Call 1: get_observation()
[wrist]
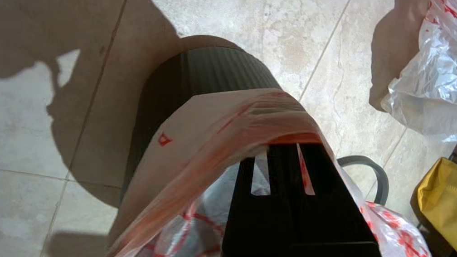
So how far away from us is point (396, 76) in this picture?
55.3 cm

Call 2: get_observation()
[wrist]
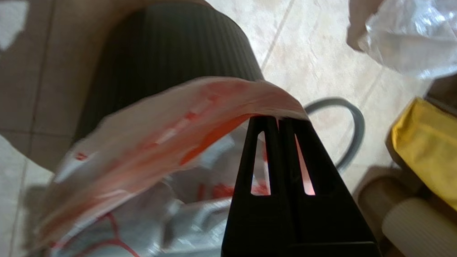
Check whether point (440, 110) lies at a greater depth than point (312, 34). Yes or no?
yes

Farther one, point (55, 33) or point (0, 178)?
point (0, 178)

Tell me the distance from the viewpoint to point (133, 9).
38.4 cm

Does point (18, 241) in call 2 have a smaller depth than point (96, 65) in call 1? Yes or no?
no

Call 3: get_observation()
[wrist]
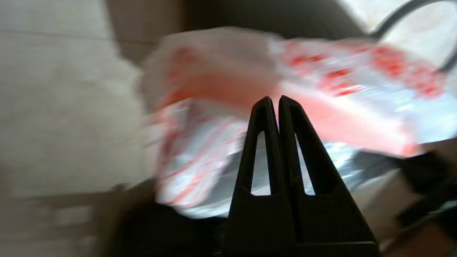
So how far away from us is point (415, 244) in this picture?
122.1 cm

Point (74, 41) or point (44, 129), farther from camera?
point (44, 129)

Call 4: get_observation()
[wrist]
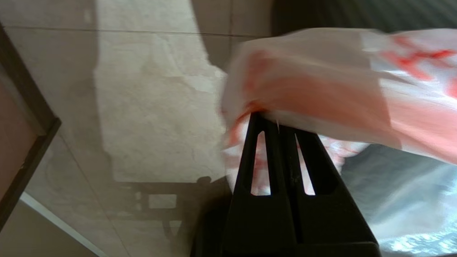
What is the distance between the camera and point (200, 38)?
42.1 cm

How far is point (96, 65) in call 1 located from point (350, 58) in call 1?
40.8 cm

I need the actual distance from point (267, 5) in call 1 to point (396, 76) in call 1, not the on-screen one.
31.1 cm

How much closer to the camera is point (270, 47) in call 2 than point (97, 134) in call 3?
8.4 cm

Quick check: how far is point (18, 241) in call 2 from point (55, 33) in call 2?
34.8 cm

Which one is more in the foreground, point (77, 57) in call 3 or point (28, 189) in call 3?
point (77, 57) in call 3

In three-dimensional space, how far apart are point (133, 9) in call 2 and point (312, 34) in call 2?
29.8 cm

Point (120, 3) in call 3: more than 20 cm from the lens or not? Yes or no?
yes

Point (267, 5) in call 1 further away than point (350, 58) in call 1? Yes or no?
no

